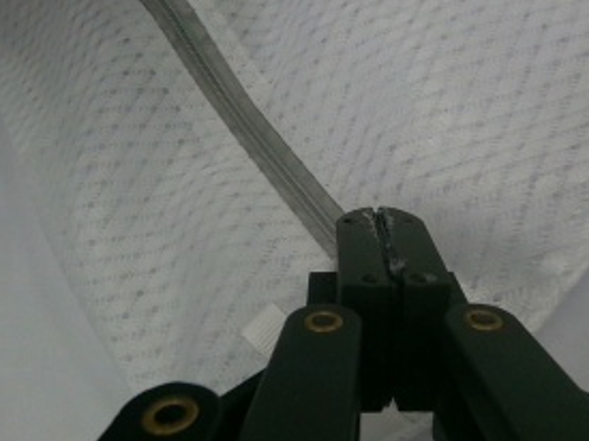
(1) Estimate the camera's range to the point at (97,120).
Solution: approximately 17.0 cm
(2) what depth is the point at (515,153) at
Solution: approximately 12.1 cm
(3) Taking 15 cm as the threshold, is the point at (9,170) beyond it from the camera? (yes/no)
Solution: yes
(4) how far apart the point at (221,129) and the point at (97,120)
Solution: approximately 4.6 cm
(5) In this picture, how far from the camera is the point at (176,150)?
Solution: approximately 16.1 cm
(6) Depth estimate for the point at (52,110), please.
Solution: approximately 18.2 cm
